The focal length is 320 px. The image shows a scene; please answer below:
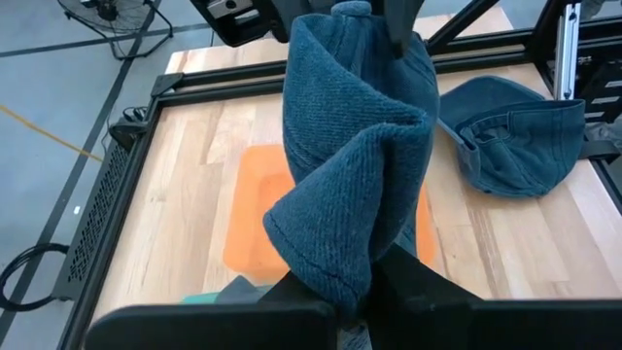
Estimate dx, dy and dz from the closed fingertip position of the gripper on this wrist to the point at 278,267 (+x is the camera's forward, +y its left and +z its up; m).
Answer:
(0.290, 0.054, -0.095)

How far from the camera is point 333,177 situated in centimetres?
7.0

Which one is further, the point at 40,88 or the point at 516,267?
the point at 40,88

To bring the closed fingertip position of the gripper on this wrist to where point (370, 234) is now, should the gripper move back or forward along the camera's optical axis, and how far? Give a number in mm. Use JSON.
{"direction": "back", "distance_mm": 36}

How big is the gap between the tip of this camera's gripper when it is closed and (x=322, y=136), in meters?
0.037

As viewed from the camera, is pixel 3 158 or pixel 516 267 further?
pixel 3 158

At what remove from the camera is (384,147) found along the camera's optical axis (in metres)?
0.069

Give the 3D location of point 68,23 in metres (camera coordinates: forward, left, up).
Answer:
(2.846, 2.238, 1.412)

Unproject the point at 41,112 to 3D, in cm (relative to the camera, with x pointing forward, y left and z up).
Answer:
(220.9, 193.0, 46.8)

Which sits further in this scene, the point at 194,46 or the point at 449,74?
the point at 194,46

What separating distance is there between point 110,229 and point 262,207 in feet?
0.810

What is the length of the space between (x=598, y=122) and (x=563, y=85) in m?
0.287

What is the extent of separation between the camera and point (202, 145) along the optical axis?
0.586 m

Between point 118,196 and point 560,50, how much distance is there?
30.25 inches

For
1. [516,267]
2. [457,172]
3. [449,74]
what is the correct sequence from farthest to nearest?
[449,74]
[457,172]
[516,267]

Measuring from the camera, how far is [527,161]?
0.448 metres

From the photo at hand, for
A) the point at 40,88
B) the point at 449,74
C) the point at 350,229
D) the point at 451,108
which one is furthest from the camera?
the point at 40,88

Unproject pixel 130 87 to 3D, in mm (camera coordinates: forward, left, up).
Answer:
(2194, 1284, 635)

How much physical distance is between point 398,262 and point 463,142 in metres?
0.404

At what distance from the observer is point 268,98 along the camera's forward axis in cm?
62.6

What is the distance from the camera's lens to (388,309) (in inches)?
2.62

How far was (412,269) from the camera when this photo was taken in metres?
0.070

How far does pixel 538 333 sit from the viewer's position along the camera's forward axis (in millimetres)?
35

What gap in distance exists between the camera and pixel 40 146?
2007 millimetres

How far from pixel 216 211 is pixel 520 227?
17.39 inches

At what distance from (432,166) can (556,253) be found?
191 millimetres

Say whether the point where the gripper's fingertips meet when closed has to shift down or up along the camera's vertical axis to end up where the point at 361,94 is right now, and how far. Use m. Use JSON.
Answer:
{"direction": "up", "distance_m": 0.041}
